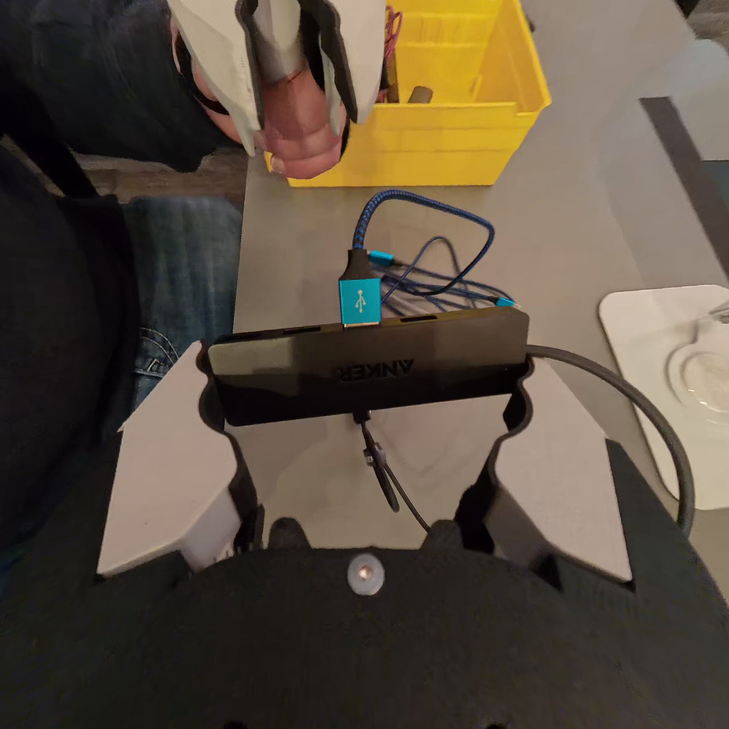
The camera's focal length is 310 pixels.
Measured from the camera, the farther of the surface at [398, 342] and the surface at [559, 122] is the surface at [559, 122].
Weighing the surface at [425, 3] against the surface at [195, 432] for camera distance, the nearer is the surface at [195, 432].
Seen from the camera, of the surface at [573, 89] and the surface at [536, 226] the further one is the surface at [573, 89].
Seen from the camera, the surface at [276, 287] lies at a depth of 35 cm.
Between the surface at [195, 432] and the surface at [276, 287], the distance is 29 cm.
